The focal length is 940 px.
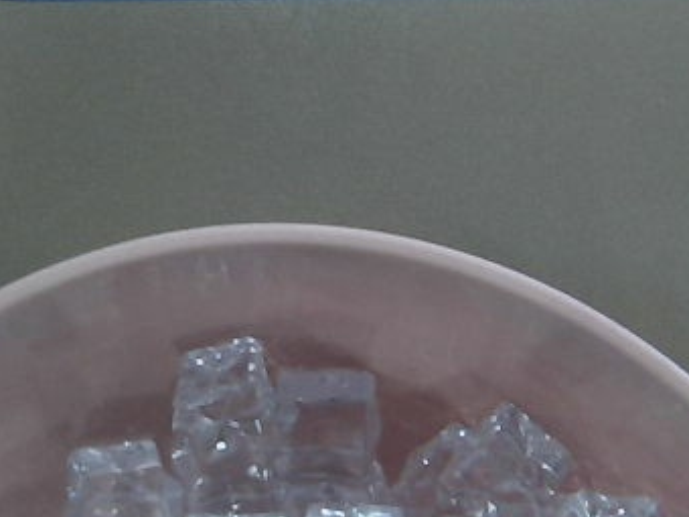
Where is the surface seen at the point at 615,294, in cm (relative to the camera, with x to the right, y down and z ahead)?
(7.2, 1.0, 26.1)

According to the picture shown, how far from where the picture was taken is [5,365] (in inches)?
6.61

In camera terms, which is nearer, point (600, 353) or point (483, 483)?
point (600, 353)

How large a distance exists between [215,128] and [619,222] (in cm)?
11.4

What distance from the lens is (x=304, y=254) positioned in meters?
0.160

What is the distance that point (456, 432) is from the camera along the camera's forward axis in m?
0.211

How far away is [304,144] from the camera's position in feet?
0.859

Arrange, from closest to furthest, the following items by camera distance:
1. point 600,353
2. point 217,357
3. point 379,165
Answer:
1. point 600,353
2. point 217,357
3. point 379,165

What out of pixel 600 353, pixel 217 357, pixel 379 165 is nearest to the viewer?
pixel 600 353

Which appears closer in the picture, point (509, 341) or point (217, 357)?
point (509, 341)

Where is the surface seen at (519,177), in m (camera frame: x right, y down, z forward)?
(0.048, -0.023, 0.265)

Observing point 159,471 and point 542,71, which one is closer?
point 159,471

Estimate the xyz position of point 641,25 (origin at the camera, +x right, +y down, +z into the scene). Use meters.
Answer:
(0.084, -0.066, 0.272)

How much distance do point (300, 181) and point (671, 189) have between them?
0.333 feet

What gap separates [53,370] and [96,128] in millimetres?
100

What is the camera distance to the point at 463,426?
8.32 inches

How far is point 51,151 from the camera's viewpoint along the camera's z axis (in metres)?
0.258

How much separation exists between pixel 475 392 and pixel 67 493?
9.6cm

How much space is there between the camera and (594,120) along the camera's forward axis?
267 mm

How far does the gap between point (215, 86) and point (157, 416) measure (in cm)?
10.0

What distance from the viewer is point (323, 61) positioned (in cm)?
26.5

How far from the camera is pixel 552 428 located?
19.6 centimetres
